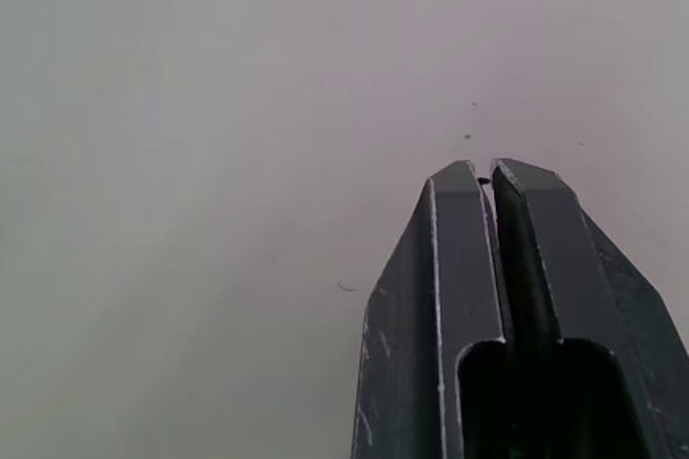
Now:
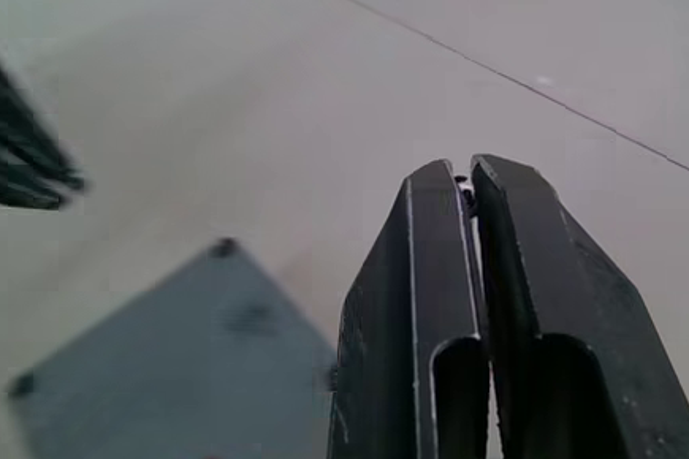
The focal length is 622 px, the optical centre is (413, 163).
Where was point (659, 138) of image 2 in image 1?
out of view
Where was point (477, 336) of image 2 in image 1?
on the gripper
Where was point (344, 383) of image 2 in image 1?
on the gripper
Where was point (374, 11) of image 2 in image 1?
out of view
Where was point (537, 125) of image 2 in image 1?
out of view
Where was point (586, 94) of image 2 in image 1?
out of view
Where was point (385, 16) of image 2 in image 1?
out of view
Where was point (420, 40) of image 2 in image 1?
out of view
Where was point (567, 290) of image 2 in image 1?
on the gripper
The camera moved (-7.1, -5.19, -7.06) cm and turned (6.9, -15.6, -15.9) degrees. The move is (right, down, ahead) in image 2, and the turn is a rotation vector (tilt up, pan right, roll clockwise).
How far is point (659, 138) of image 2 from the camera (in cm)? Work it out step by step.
Same point in image 1: out of view, so can't triangulate
Depth by eye ≈ 28.7 cm
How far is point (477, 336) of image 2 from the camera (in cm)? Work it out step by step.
Same point in image 1: it moves with the camera, so can't triangulate
Depth by eye ≈ 6.1 cm
